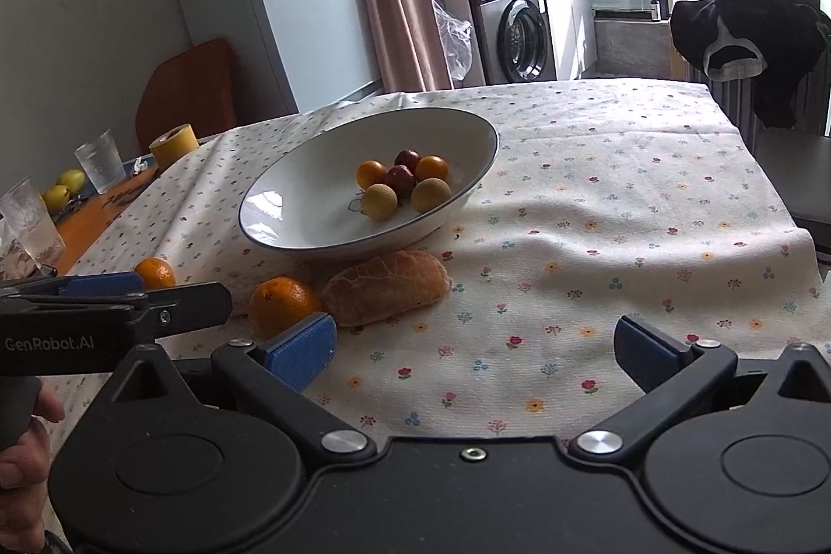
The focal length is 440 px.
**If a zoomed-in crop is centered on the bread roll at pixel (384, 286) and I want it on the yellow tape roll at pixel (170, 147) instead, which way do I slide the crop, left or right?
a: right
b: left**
b

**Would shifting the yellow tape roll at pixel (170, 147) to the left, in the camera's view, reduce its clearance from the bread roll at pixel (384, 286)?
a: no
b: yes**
a

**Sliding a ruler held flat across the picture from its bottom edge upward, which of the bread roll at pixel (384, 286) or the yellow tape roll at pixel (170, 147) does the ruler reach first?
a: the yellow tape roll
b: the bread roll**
b

